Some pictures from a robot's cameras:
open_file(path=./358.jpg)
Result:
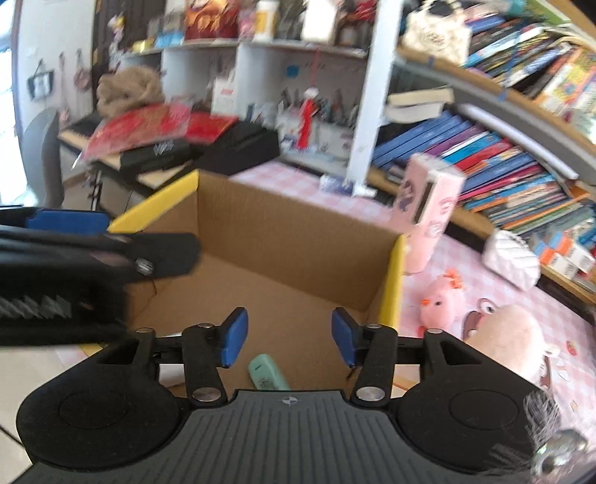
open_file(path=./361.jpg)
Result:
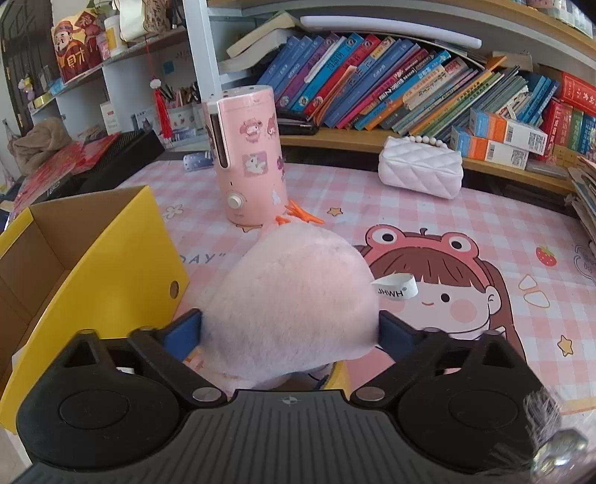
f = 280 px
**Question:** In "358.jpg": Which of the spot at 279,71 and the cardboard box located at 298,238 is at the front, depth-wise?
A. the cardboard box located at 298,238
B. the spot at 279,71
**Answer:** A

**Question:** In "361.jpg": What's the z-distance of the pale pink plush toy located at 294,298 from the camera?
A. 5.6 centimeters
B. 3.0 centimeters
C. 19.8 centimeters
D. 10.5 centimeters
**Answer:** D

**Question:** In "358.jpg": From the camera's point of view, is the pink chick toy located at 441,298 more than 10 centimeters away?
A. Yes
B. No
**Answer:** A

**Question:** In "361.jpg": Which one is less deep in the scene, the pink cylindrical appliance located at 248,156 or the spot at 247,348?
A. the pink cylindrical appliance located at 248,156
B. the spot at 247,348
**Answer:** B

